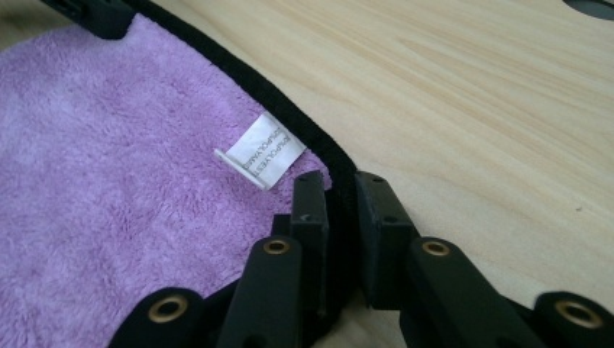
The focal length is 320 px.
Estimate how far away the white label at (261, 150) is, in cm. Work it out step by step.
Physical span: about 2.0 cm
Opposite edges: (243, 134), (286, 172)
Span in pixels = sqrt((286 - 243)^2 + (172 - 134)^2) = 57 px
Distance from the camera = focal length * physical span / span in pixels = 320 * 2.0 / 57 = 11.2 cm
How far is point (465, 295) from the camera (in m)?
0.05
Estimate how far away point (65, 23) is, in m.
0.19
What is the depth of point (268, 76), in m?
0.16
